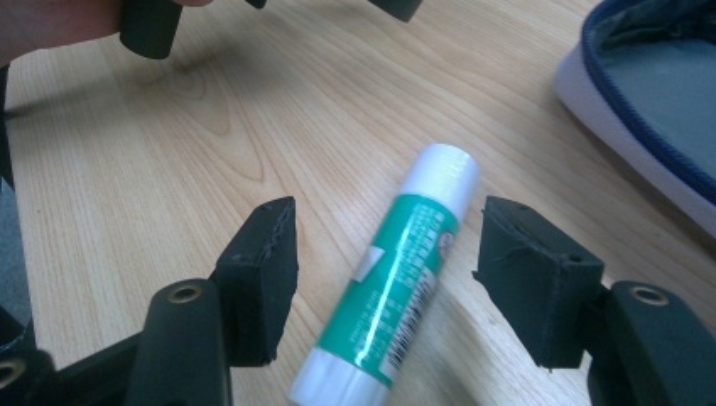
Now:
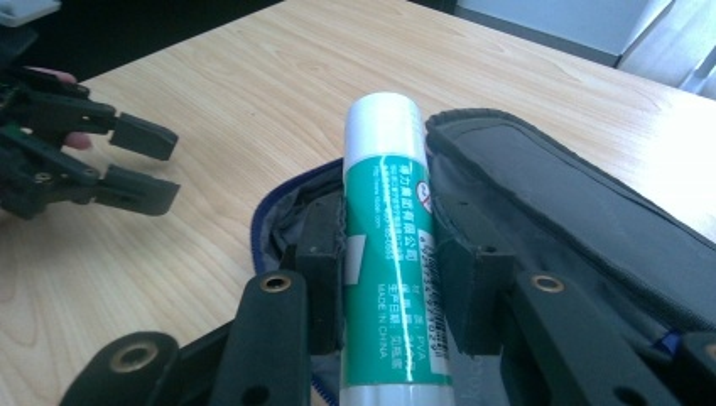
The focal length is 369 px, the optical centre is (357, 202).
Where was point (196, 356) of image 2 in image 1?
on the gripper
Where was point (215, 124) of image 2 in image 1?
out of view
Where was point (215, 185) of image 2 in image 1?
[441, 37]
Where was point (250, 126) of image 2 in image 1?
out of view
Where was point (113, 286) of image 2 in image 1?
[342, 131]
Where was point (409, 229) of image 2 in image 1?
moved
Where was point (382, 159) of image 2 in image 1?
moved
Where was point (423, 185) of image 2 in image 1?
moved
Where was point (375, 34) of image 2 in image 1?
out of view
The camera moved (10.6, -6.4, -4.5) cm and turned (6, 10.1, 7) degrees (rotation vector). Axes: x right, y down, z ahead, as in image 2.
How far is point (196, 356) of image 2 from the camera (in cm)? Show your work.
Match in image 1: it moves with the camera, so can't triangulate
Depth by eye ≈ 6.3 cm
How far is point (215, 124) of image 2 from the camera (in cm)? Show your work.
Match in image 1: out of view, so can't triangulate
Depth by eye ≈ 32.3 cm
